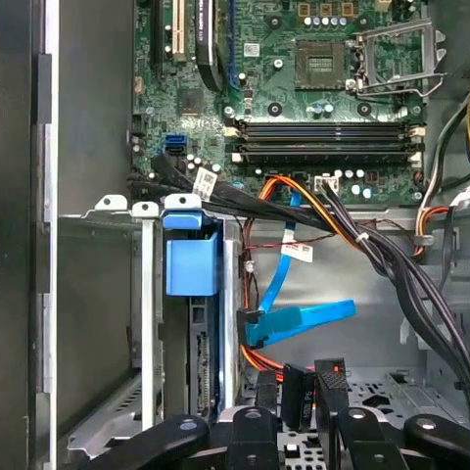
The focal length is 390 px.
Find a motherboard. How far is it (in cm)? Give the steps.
Location: (248, 97)
Edges: (133, 102), (423, 102)
Apparent size = 423 - 133 = 290 px
Actual size: about 24.2 cm
Distance = focal length * actual size / apparent size = 390 * 24.2 / 290 = 32.5 cm
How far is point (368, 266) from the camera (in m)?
0.340
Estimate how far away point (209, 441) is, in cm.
10.5
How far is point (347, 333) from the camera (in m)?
0.338
